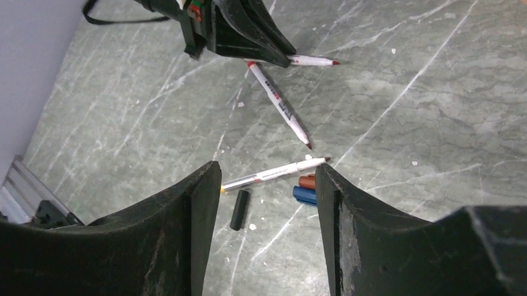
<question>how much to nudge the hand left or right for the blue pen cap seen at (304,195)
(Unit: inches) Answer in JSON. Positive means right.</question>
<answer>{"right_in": 1.2}</answer>
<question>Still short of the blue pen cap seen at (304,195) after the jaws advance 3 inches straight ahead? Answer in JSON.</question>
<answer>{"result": false}</answer>
